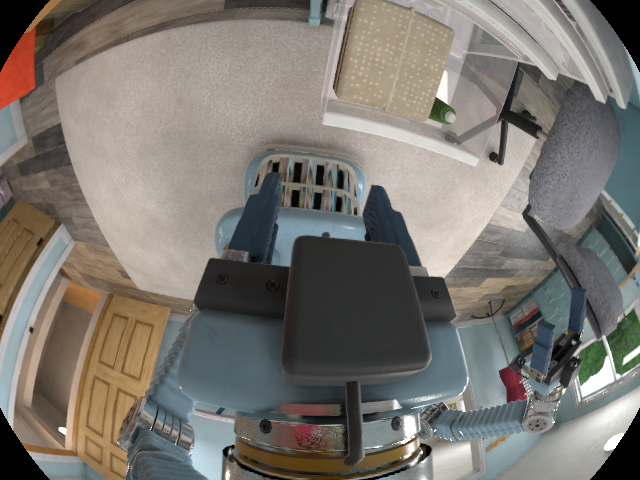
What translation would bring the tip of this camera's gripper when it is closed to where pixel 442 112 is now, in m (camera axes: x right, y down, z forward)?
(0.268, -0.249, 0.216)

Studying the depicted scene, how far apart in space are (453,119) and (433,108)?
0.06 meters

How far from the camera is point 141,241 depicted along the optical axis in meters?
1.10

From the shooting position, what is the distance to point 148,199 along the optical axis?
2.903ft

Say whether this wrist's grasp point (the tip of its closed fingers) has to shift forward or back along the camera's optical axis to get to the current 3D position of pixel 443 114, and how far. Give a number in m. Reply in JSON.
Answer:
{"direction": "forward", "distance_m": 0.217}

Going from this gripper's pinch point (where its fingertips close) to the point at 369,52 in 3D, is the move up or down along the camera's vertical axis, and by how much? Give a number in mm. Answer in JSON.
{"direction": "up", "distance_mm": 294}

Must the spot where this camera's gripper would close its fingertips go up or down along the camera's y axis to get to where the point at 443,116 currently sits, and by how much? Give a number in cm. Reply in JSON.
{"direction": "up", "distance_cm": 24.1}

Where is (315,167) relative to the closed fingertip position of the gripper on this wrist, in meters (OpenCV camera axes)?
(-0.017, -0.190, 0.491)

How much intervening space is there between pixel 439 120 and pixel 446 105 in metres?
0.04

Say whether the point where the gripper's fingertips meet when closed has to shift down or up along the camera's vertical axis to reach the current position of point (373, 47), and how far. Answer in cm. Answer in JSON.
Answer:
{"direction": "up", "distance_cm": 30.2}

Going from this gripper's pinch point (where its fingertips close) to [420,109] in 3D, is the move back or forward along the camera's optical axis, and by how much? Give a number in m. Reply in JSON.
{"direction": "forward", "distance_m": 0.193}

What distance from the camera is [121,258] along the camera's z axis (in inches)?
47.90

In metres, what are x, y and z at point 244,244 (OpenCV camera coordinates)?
(-0.033, 0.002, 0.092)

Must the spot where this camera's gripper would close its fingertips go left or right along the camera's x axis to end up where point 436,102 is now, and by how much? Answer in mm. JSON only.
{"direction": "right", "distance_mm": 268}

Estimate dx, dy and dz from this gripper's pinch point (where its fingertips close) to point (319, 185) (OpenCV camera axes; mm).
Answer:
(-5, -135, 503)

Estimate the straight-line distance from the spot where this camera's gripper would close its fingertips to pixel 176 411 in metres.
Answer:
0.36

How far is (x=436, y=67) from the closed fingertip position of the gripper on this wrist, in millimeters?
387

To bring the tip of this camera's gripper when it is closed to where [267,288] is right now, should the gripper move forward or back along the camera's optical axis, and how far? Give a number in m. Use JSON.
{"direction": "back", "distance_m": 0.087}

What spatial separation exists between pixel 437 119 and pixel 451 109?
0.146 feet

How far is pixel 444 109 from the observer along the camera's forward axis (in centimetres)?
36.6
